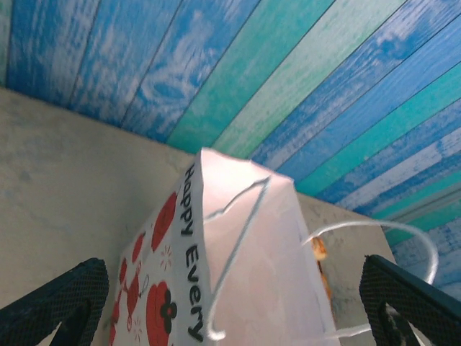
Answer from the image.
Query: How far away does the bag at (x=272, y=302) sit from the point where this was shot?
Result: I'd say 28.8 cm.
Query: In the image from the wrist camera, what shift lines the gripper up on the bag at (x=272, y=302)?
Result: Move the gripper 4.1 cm right and 17.6 cm down.
